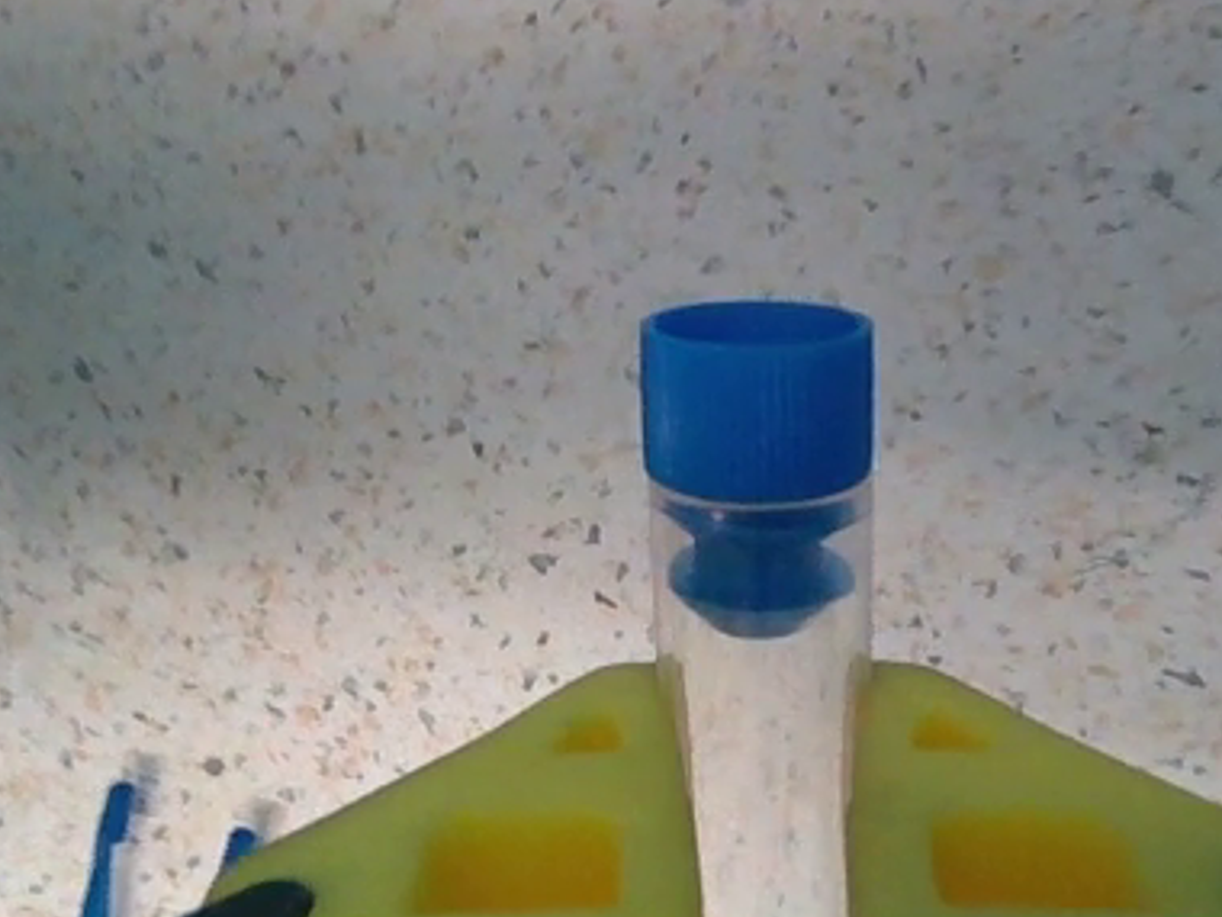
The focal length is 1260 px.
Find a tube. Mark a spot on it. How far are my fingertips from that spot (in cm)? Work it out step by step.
Where the fingertips would meet: at (776, 744), depth ≈ 9.3 cm
Tube: at (760, 458), depth ≈ 7.7 cm
Forward = object depth - fingertip depth = 7.7 - 9.3 = -1.6 cm
Right of the fingertips ≈ -0.1 cm
Down from the fingertips ≈ -2.4 cm
Total distance = √(forward² + right² + down²) = √((-1.6)² + (-0.1)² + (-2.4)²) = 2.9 cm
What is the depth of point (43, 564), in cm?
22.6
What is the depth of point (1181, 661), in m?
0.172
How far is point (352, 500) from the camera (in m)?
0.210
